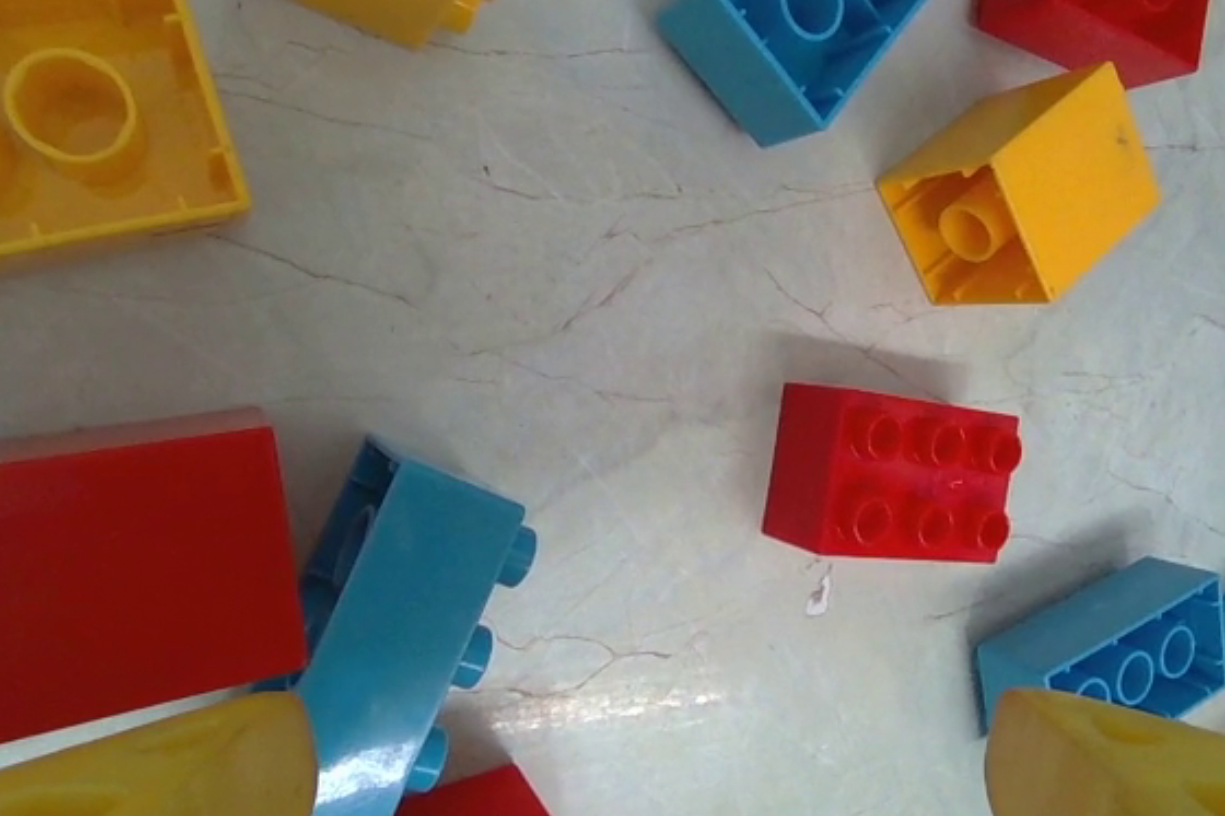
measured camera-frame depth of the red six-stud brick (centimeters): 16.6
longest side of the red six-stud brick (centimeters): 5.1
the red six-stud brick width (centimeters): 3.1
